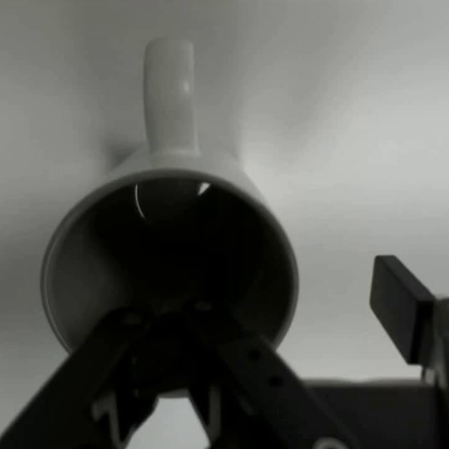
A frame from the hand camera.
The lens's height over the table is 25.2 centimeters.
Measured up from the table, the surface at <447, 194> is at 0.0 centimeters.
